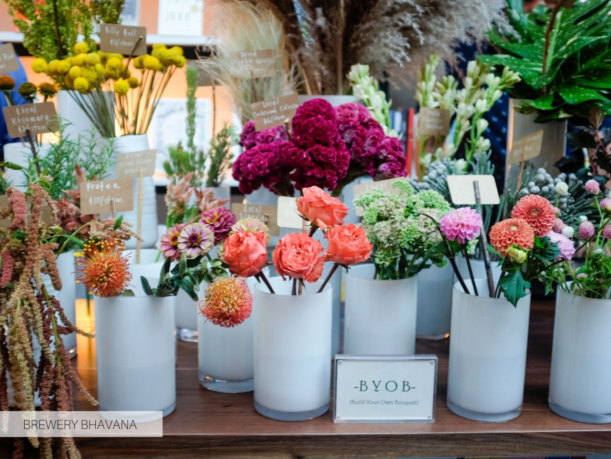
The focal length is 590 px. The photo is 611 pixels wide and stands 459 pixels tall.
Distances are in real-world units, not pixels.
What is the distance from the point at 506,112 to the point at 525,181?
0.58m

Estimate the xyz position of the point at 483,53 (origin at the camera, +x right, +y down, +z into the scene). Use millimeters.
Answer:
(527, -519, 1737)

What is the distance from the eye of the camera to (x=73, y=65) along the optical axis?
3.76 ft

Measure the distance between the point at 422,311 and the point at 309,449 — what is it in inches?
16.0

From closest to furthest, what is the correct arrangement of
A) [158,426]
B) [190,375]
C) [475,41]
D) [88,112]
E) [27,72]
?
[158,426]
[190,375]
[88,112]
[475,41]
[27,72]

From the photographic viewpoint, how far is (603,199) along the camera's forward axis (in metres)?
0.92

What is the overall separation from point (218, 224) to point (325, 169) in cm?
25

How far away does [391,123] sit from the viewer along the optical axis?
2.51 metres

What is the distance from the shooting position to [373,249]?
0.93 metres

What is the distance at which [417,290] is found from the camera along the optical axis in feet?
3.42

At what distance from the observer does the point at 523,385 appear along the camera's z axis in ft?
2.85

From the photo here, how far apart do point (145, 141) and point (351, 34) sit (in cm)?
51

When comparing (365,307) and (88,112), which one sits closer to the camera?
(365,307)

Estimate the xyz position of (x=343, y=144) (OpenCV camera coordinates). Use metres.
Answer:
(0.07, -0.15, 1.03)

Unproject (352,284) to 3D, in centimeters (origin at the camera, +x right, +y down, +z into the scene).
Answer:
(7, 8, 92)

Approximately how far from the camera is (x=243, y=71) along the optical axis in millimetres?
1234

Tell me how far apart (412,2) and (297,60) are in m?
0.30

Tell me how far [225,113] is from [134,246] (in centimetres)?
162

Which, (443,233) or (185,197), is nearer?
(443,233)

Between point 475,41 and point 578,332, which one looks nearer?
point 578,332

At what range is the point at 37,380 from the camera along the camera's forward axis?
0.71 m

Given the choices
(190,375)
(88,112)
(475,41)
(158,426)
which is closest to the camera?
(158,426)

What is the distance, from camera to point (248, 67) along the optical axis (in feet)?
3.96
